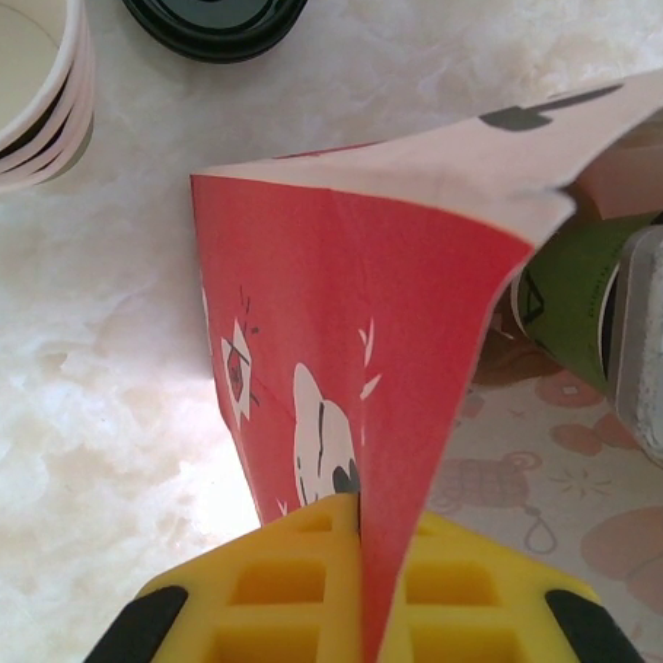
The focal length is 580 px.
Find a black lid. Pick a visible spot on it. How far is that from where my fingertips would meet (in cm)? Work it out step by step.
Where the fingertips would meet: pixel (366, 527), depth ≈ 9.4 cm
Black lid: pixel (214, 13), depth ≈ 26.5 cm
Forward = object depth - fingertip depth = 26.5 - 9.4 = 17.1 cm
Right of the fingertips ≈ -6.9 cm
Down from the fingertips ≈ -17.6 cm
Total distance = √(forward² + right² + down²) = √(17.1² + (-6.9)² + (-17.6)²) = 25.5 cm
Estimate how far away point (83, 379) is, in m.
0.28
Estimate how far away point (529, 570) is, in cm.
6.9
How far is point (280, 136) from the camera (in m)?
0.30
